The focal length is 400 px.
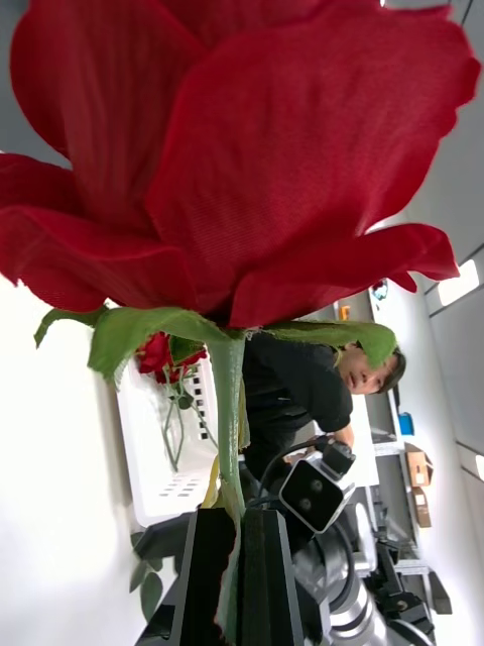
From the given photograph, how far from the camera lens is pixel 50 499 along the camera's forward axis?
48.8cm

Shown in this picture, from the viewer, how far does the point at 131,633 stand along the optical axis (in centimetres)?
60.8

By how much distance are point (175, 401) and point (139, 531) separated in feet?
0.89

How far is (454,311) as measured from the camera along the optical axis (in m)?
4.52

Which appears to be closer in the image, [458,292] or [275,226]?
[275,226]

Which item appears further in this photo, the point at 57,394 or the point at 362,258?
the point at 57,394

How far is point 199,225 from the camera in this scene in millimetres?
73

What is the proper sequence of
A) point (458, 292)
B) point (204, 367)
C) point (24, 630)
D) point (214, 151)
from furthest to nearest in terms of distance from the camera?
point (458, 292) → point (204, 367) → point (24, 630) → point (214, 151)

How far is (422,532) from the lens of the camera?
4.45 meters

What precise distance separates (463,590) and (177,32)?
571.9cm

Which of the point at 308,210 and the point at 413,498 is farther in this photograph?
the point at 413,498

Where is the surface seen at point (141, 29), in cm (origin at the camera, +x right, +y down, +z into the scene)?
(-1.5, -4.4, 5.8)

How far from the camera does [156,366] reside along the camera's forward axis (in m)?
0.77

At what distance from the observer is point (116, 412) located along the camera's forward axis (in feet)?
2.23

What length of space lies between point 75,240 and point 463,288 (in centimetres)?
488.3

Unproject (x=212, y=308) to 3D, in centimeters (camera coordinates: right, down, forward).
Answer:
(-0.6, -0.3, 8.6)

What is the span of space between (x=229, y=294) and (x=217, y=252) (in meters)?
0.01

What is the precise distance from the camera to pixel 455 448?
4629 mm

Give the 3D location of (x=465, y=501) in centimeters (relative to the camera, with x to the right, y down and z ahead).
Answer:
(258.3, 203.9, 448.2)

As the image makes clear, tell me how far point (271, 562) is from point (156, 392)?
0.77m

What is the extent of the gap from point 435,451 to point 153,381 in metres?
4.76

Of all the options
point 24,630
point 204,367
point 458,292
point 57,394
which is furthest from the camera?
point 458,292

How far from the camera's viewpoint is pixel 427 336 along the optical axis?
4.99 m
